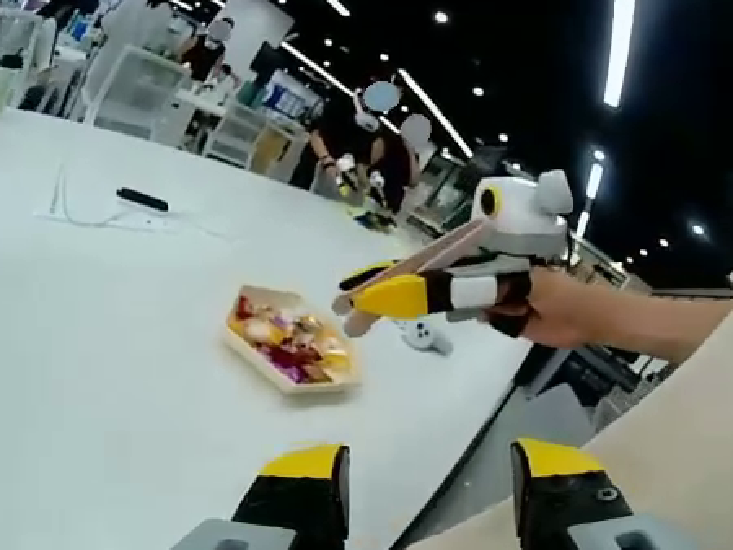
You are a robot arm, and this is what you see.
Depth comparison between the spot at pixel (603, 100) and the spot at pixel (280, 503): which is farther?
spot at pixel (603, 100)

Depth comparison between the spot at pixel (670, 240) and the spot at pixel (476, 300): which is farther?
spot at pixel (670, 240)

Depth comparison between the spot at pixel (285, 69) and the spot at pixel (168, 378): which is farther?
spot at pixel (285, 69)

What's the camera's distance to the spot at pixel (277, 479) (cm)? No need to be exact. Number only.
8

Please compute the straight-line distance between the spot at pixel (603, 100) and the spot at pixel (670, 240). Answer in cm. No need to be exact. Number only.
286

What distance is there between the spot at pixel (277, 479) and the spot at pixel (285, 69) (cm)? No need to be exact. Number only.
584

